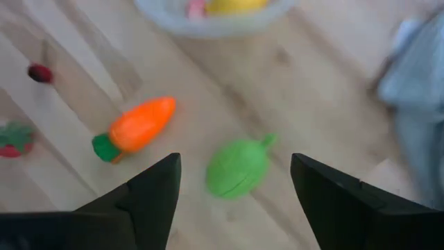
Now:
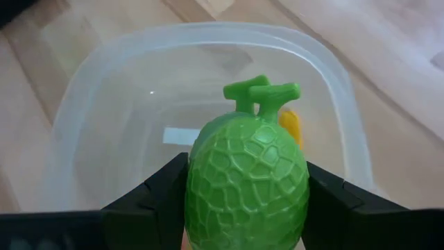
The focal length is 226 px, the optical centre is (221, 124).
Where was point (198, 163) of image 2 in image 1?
moved
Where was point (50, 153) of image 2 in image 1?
out of view
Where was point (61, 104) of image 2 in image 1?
out of view
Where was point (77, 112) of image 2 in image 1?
out of view
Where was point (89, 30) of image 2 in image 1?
out of view
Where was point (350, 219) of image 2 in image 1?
on the gripper
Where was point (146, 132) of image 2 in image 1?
out of view
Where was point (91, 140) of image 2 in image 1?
out of view
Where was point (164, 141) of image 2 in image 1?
out of view
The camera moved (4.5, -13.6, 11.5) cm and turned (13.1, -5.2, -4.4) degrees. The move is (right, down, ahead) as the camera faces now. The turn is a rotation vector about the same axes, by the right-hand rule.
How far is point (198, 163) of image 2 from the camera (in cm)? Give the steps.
In image 1: it moved, so can't triangulate
Estimated depth ≈ 7.9 cm
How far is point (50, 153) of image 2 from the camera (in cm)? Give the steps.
In image 1: out of view, so can't triangulate
Estimated depth ≈ 18.5 cm
